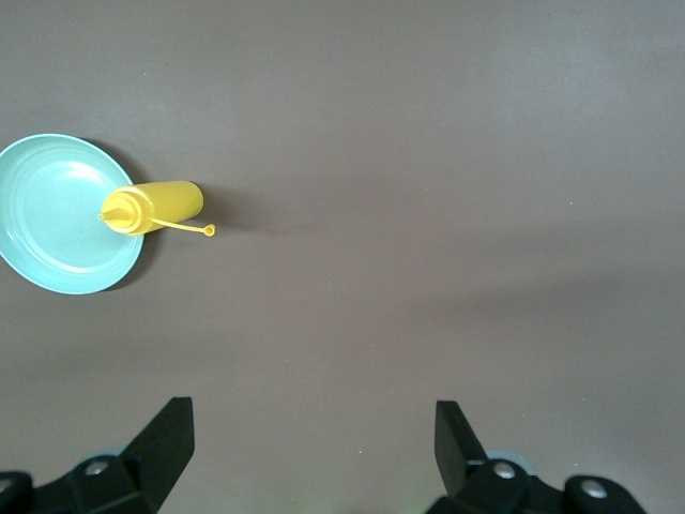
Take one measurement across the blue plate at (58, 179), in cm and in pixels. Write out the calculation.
Actual span ≈ 19.7 cm
Edge pixels: (71, 136), (71, 293)
Span in pixels = 293 - 136 = 157 px
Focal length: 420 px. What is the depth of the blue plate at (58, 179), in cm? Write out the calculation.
Distance from the camera = focal length · actual span / span in pixels = 420 · 19.7 / 157 = 52.7 cm
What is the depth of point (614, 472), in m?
0.609
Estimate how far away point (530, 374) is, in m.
0.574
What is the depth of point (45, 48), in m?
0.486
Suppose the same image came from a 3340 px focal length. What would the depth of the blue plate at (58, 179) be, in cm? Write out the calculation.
Distance from the camera = focal length · actual span / span in pixels = 3340 · 19.7 / 157 = 419.1 cm
